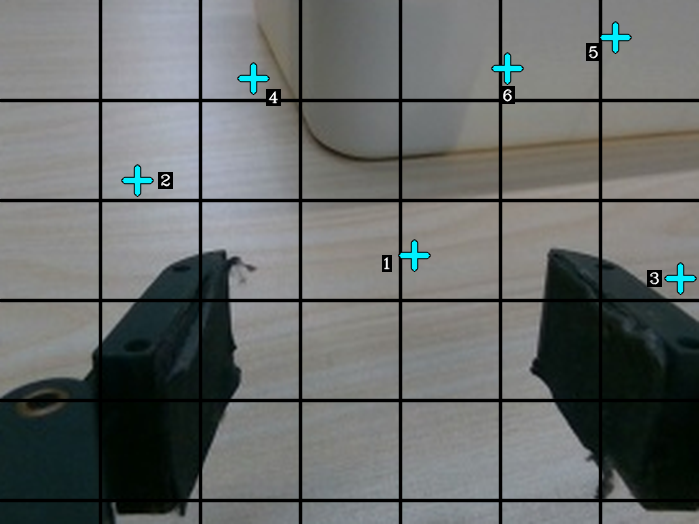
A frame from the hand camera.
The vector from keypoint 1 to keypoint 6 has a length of 3.2 inches.
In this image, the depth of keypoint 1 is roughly 7.5 inches.
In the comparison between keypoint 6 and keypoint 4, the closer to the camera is keypoint 6.
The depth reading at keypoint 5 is 8.3 inches.
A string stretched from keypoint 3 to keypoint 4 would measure 8.3 inches.
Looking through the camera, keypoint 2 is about 8.1 inches away.
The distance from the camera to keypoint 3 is 7.8 inches.
